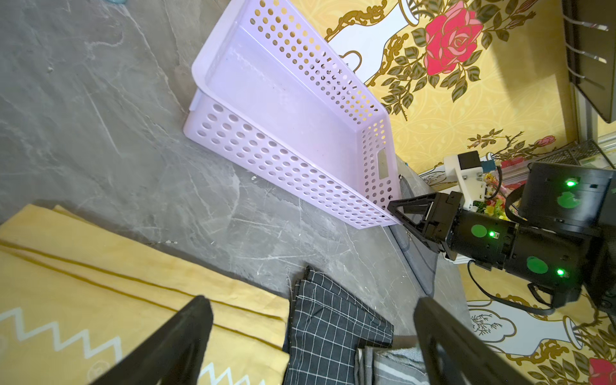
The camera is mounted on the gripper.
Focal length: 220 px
Q1. Is the basket at <285, 113> less than 20 centimetres from where the fingers end? Answer yes or no.
A1. no

Q2. how much do i slide the jaws over and up or down so they're lined up on the dark checked cloth at <334, 325>
A2. right 3.2 centimetres, down 18.8 centimetres

Q3. By how much should the gripper move forward to bring its tips level with the dark checked cloth at <334, 325>?
A3. 11.0 centimetres

